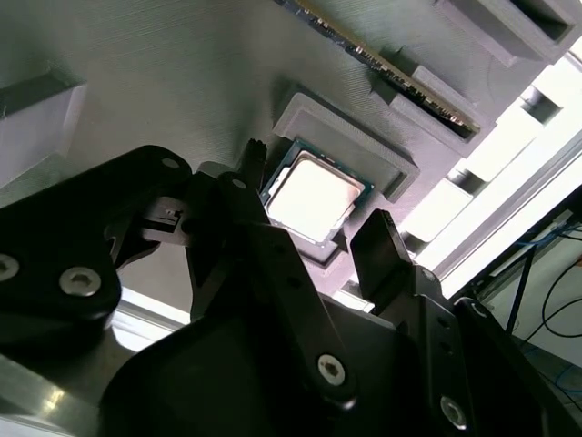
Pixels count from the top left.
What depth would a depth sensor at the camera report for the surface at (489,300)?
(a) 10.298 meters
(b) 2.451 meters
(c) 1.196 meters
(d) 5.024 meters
c
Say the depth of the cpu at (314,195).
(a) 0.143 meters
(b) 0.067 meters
a
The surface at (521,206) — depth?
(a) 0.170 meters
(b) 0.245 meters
a
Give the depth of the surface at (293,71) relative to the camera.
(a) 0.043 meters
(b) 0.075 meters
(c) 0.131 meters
c
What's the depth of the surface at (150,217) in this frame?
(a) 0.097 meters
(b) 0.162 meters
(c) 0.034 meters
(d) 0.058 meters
a
